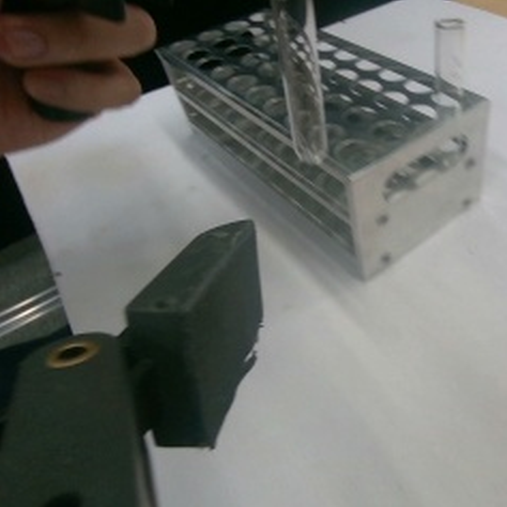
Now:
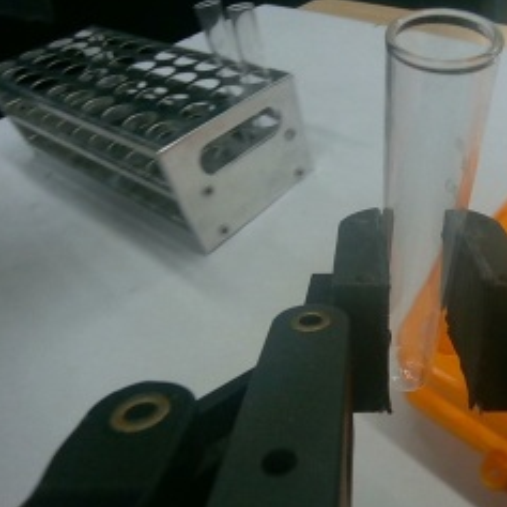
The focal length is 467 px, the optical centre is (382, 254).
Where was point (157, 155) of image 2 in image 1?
[348, 181]
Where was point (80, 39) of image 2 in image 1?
[255, 23]
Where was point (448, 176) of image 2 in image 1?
moved
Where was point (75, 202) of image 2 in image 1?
[230, 192]
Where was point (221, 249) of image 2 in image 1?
[381, 278]
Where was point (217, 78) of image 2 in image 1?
[405, 91]
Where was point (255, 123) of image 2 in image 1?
[440, 147]
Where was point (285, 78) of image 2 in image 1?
[482, 104]
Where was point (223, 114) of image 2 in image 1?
[418, 140]
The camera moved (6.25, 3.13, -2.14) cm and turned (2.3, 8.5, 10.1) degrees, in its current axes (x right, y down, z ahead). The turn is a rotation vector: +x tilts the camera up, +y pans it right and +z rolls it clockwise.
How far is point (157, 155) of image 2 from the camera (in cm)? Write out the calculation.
In image 1: (348, 181)
Lens distortion: small
Without the rotation = (348, 181) rotated by (-2.3, -8.5, -10.1) degrees = (267, 212)
Shift in x = 267 - 157 = 110 px
Pixels from centre = 267 - 382 = -115 px
Depth = (focal length · move right - pixels from centre · move ahead) / shift = (467 · 6.25 - (-115) · (-2.14)) / 110 = (2918.75 - 246.1) / 110 = 2672.65 / 110 = 24.3 cm
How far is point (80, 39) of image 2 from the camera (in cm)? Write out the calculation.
In image 1: (255, 23)
Lens distortion: small
Without the rotation = (255, 23) rotated by (-2.3, -8.5, -10.1) degrees = (141, 66)
Shift in x = 141 - 80 = 61 px
Pixels from centre = 141 - 382 = -241 px
Depth = (focal length · move right - pixels from centre · move ahead) / shift = (467 · 6.25 - (-241) · (-2.14)) / 61 = (2918.75 - 515.74) / 61 = 2403.01 / 61 = 39.4 cm
